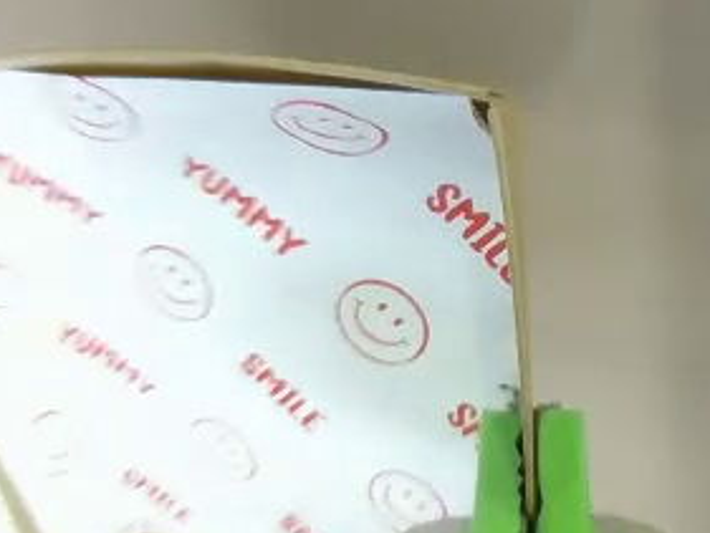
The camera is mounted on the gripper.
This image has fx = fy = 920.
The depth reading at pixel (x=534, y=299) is 342 mm.
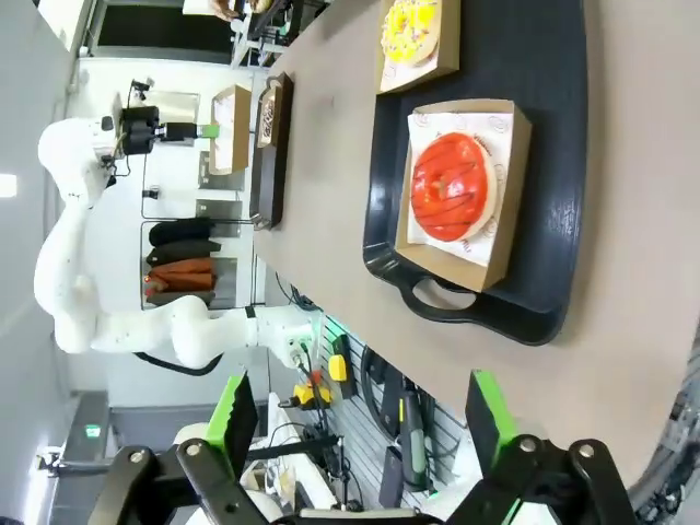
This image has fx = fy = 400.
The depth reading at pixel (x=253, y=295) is 4605 mm.
